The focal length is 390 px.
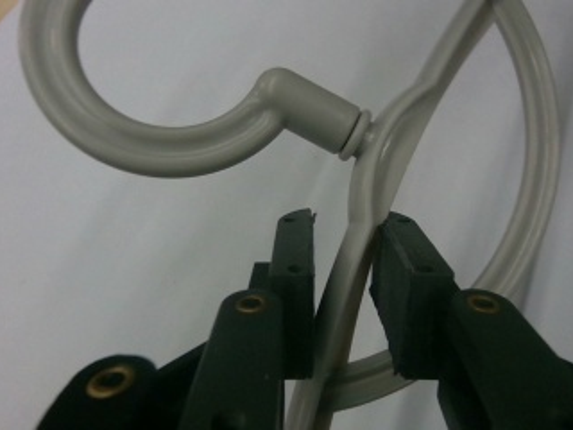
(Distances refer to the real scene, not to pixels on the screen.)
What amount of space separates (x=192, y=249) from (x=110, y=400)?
15.6cm

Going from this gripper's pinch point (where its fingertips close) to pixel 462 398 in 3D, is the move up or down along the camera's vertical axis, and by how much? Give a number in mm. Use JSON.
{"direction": "down", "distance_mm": 22}

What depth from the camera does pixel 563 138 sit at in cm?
18.8

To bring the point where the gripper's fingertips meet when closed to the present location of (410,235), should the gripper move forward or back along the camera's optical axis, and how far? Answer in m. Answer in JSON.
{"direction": "back", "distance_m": 0.022}

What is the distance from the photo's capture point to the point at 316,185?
0.209 metres

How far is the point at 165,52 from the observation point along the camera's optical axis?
27.7 centimetres

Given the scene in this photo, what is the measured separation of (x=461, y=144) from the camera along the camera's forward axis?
0.200 metres

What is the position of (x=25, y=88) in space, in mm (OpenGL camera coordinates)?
(-189, 92, -294)

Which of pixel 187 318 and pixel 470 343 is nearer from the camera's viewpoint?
pixel 470 343

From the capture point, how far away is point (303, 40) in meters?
0.254

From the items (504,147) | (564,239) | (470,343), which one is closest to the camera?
(470,343)

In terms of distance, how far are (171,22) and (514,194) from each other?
0.259 m

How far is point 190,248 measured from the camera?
211mm

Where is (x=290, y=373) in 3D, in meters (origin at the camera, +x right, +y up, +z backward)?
(0.001, -0.032, -0.079)

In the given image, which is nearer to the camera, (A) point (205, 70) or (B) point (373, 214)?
(B) point (373, 214)

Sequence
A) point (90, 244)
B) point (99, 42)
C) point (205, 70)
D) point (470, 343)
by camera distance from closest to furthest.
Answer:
point (470, 343) < point (90, 244) < point (205, 70) < point (99, 42)

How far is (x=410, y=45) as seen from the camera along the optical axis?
233 mm

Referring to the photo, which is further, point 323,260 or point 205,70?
point 205,70

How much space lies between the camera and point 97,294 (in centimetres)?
21.3

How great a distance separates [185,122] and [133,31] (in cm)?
10.4

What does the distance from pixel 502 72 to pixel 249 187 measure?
157mm

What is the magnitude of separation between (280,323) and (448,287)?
0.034 meters

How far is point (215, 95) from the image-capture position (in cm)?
25.1

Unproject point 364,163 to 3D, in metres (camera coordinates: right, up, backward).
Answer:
(0.020, 0.013, -0.098)

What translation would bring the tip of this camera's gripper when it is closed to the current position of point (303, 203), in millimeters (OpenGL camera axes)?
(-8, 14, -94)

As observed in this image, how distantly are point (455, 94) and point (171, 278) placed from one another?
18.6cm

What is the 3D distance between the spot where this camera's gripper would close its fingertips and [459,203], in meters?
0.103
